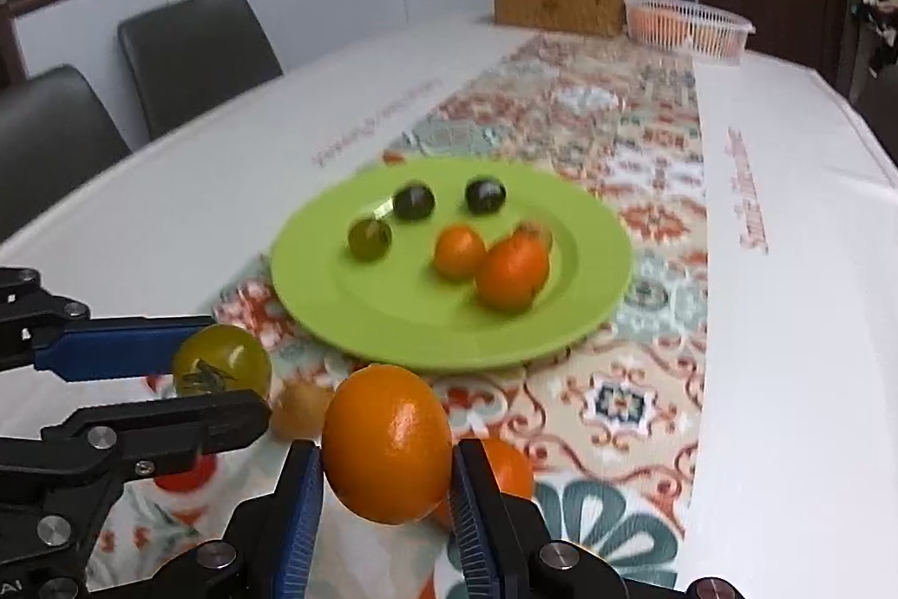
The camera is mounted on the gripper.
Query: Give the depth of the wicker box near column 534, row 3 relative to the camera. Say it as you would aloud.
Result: Ninety centimetres.
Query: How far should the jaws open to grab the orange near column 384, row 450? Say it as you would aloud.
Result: Three centimetres.
